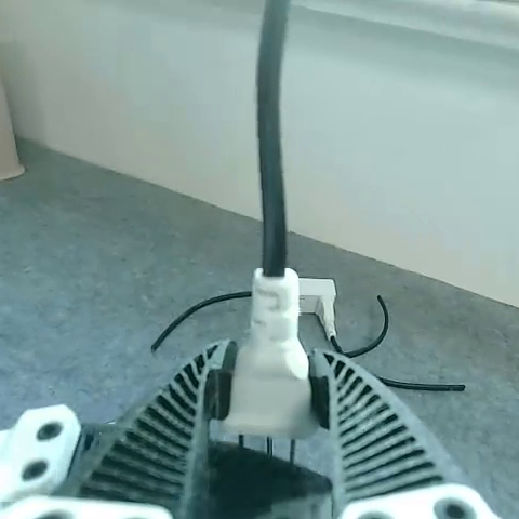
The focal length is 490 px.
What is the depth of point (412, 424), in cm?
9.2
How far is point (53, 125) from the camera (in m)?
0.668
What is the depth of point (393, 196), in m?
0.509
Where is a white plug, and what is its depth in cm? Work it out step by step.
Pixel: (271, 388)
Endpoints: (269, 278), (269, 436)
Span in pixels = 436 - 278 = 158 px
Physical span: about 3.7 cm
Distance = focal length * physical span / span in pixels = 490 * 3.7 / 158 = 11.5 cm
